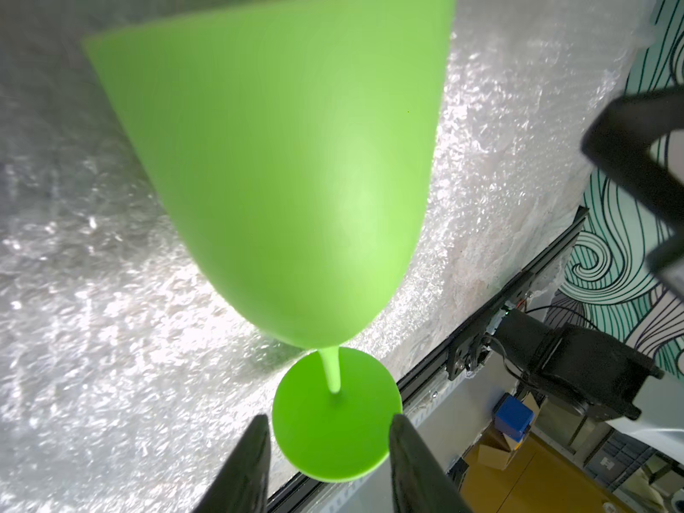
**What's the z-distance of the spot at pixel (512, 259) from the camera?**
It's 37.5 cm away.

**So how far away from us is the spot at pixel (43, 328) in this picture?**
Approximately 9.7 cm.

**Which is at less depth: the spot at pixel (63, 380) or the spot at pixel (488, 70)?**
The spot at pixel (63, 380).

